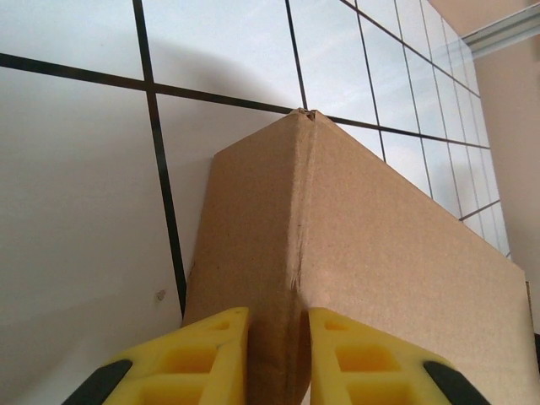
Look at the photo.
Input: The plain brown cardboard box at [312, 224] closer than 6 centimeters to the fingertips?
1. No
2. Yes
Output: 2. Yes
